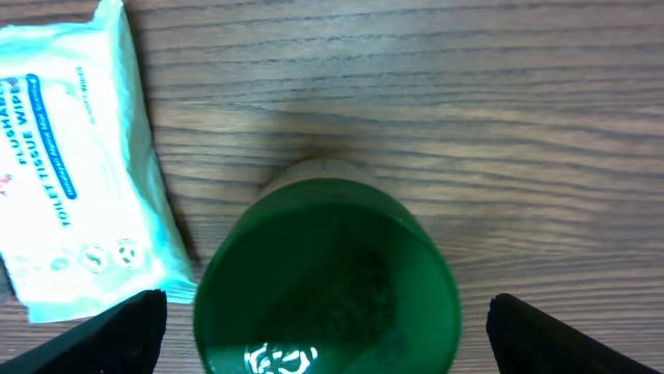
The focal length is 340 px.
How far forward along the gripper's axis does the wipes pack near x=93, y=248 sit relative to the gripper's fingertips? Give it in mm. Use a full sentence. The approach depth from the fingertips to the wipes pack near x=93, y=248 is about 46 millimeters.
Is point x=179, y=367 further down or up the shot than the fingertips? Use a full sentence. Point x=179, y=367 is further down in the shot.
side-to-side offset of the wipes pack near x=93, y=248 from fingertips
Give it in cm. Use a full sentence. Centering the tool tip on the wipes pack near x=93, y=248 calls for a sideways translation of 10.1 centimeters to the left.
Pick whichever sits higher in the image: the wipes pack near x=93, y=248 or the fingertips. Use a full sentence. The wipes pack near x=93, y=248 is higher in the image.
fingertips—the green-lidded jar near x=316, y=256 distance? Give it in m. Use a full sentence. The distance from the fingertips to the green-lidded jar near x=316, y=256 is 0.026 meters.
